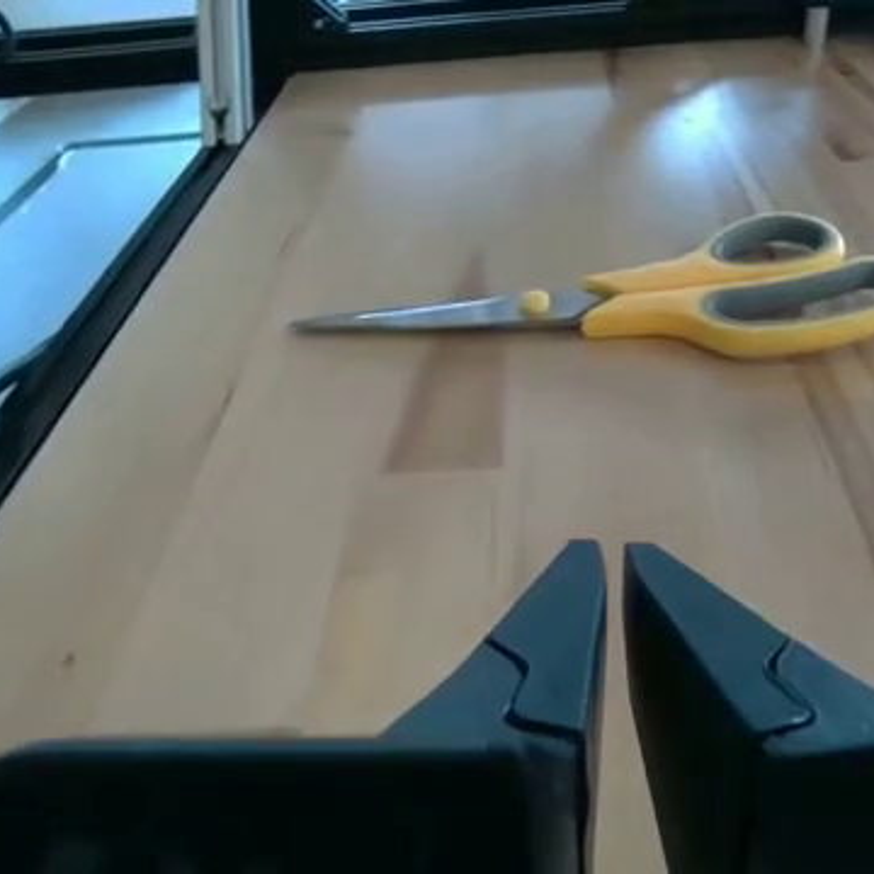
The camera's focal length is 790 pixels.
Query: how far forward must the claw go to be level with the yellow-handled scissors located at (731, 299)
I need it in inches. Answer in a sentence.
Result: Along where the gripper points, the separation between its tips and the yellow-handled scissors located at (731, 299) is 5.6 inches.
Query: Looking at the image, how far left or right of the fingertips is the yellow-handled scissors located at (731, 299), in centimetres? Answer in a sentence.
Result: To be in line with the yellow-handled scissors located at (731, 299), the fingertips should slide 4.5 centimetres to the right.
